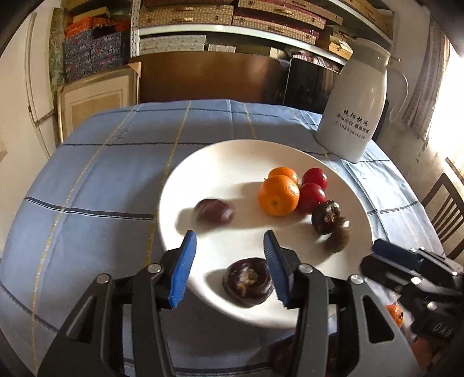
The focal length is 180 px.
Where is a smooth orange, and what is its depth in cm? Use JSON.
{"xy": [277, 194], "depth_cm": 18.3}
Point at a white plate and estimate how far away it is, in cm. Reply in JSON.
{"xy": [229, 172], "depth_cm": 25.1}
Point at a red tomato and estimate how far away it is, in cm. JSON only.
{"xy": [316, 176], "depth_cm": 22.0}
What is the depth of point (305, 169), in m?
0.27
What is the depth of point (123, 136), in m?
0.31
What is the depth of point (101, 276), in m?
0.06
